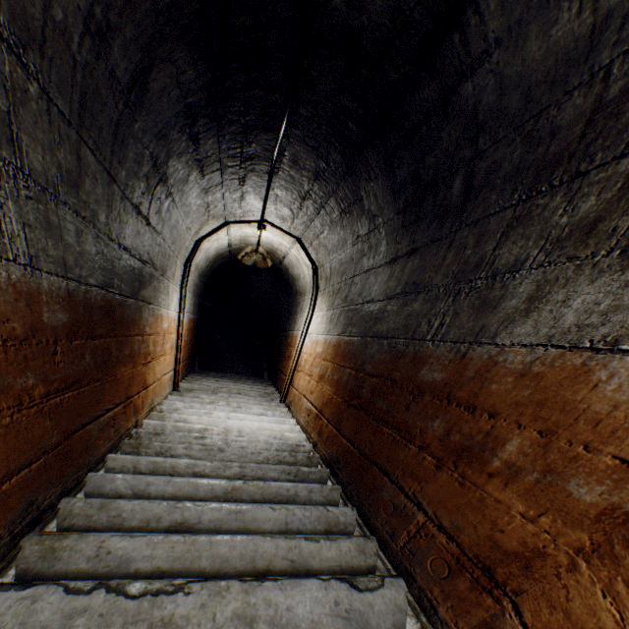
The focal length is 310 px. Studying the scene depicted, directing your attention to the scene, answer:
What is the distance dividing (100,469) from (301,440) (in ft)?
6.24

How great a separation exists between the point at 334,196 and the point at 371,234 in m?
0.45

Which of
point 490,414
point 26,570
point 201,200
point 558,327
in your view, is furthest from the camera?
point 201,200

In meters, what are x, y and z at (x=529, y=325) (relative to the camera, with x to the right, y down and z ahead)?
(0.74, 0.04, 1.09)

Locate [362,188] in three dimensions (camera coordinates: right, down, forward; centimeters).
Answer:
(34, -89, 222)

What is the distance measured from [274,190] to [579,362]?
8.50 feet

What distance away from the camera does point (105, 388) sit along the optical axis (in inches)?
79.4

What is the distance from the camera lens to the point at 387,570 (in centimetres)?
160

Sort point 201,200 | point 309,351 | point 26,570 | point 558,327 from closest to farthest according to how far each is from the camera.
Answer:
point 558,327
point 26,570
point 201,200
point 309,351

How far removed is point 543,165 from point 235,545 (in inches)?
83.1

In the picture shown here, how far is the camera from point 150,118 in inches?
62.1

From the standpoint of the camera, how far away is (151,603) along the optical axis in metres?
1.19

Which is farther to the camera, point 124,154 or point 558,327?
point 124,154

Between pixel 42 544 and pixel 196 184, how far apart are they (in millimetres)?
2323

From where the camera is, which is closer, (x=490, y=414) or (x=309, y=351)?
(x=490, y=414)

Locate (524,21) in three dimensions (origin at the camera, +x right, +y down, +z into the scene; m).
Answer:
(0.67, -0.93, 1.00)

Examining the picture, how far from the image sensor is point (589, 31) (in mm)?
896

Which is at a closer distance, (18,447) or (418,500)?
(18,447)

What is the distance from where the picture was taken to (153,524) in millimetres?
1699

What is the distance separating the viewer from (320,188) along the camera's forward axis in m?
2.56

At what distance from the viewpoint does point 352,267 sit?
2902mm

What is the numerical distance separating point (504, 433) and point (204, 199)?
2.78 m

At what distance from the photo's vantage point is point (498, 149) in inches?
49.6
